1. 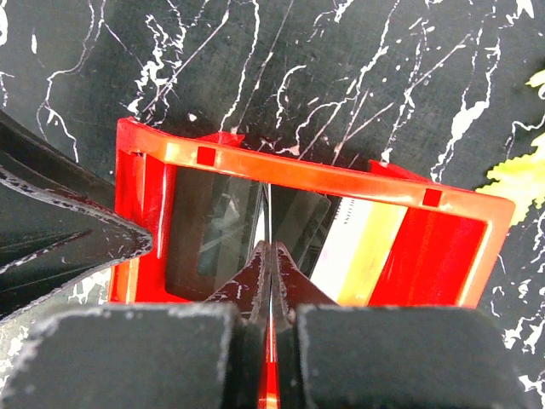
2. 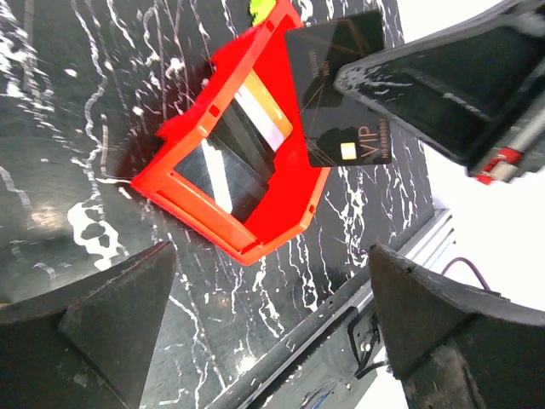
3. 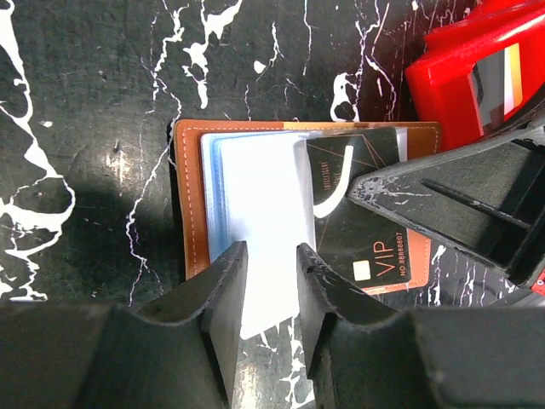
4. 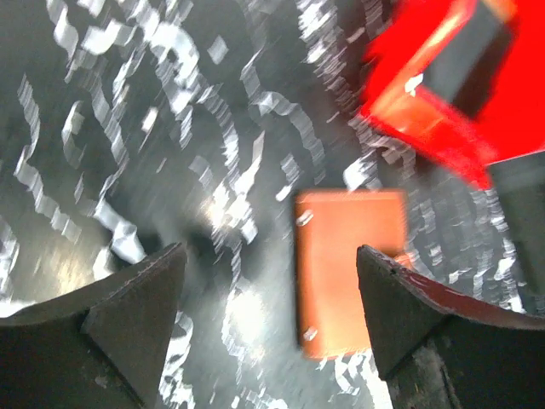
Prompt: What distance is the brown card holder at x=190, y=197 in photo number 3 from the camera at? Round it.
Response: 14 cm

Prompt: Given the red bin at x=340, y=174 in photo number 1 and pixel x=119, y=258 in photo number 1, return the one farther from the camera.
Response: pixel x=119, y=258 in photo number 1

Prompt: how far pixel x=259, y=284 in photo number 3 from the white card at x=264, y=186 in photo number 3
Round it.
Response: 5 cm

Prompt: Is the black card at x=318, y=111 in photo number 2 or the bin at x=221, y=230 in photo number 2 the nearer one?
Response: the black card

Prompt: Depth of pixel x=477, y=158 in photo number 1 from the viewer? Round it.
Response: 21 cm

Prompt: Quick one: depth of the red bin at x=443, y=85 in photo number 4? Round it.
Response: 24 cm

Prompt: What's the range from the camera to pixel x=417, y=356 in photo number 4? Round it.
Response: 8 cm

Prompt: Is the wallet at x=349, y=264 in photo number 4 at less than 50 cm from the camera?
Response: yes

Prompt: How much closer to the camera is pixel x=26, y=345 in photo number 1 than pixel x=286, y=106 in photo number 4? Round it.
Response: 19 cm

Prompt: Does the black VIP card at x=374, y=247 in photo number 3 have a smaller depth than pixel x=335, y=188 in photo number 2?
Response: yes

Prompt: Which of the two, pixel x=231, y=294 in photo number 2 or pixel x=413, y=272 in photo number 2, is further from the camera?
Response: pixel x=231, y=294 in photo number 2

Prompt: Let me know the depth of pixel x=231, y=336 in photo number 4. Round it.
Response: 20 cm

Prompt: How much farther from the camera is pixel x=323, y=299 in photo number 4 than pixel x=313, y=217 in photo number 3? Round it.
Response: 4 cm

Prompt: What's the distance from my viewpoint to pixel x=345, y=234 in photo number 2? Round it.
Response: 44 cm

